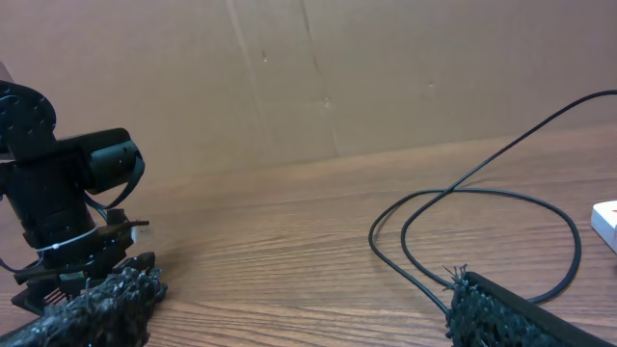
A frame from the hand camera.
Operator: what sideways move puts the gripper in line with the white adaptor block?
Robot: 28.5 cm to the right
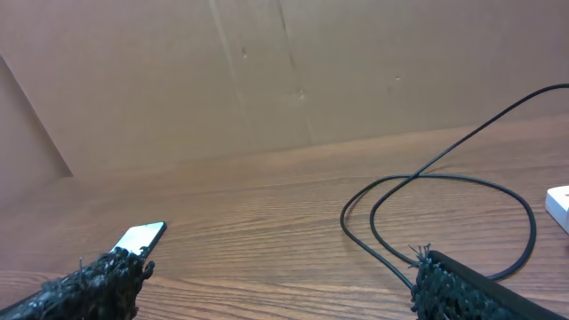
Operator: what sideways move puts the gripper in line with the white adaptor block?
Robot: 28.3 cm to the right
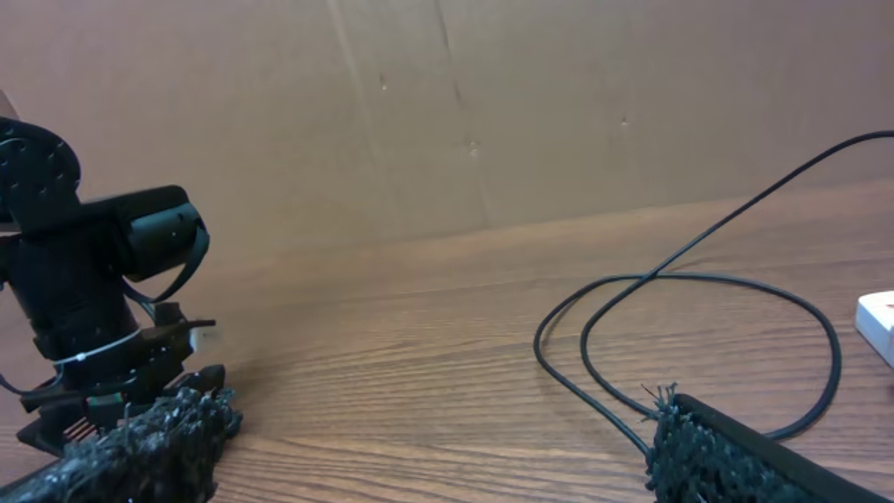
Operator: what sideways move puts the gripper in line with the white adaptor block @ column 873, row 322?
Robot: 27.8 cm to the right
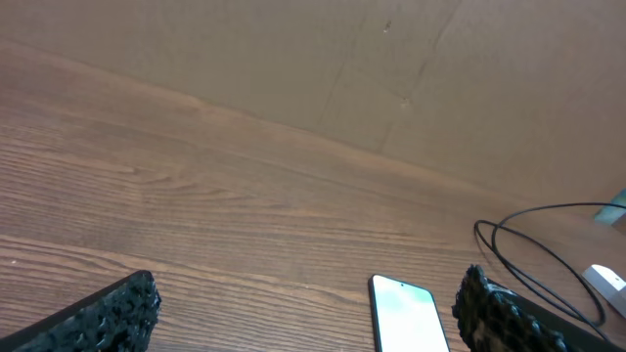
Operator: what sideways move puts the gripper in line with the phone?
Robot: 9.2 cm to the right
